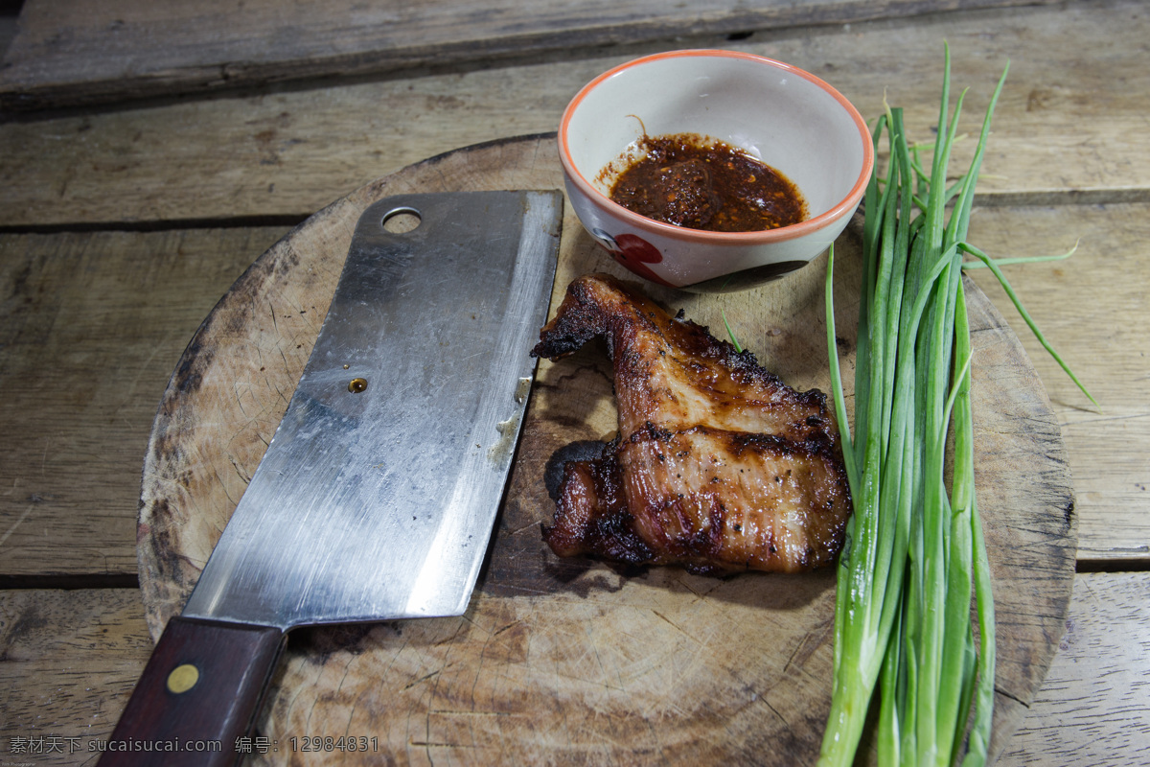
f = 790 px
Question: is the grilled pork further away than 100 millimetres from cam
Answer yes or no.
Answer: Yes.

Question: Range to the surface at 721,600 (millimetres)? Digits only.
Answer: 270

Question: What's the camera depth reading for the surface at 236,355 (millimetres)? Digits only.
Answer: 324

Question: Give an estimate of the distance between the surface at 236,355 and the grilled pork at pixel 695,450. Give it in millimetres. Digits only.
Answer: 191

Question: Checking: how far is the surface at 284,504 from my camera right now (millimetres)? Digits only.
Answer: 277

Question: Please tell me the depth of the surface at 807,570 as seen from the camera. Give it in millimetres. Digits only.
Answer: 261

